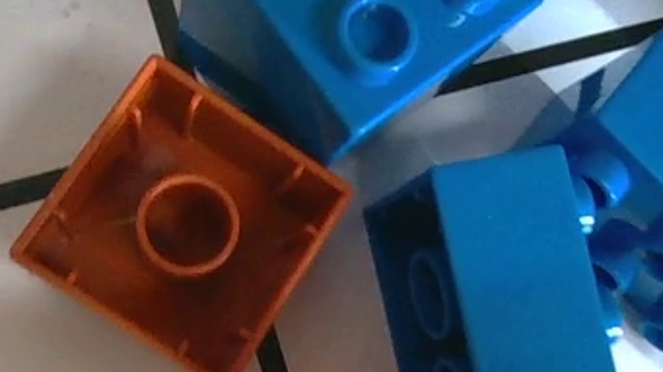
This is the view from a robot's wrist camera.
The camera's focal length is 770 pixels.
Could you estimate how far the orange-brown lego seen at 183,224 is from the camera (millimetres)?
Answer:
106mm
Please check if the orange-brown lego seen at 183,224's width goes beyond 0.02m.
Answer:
yes
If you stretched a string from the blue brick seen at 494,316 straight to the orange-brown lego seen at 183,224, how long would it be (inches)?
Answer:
1.7in
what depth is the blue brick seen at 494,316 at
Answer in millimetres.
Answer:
97mm
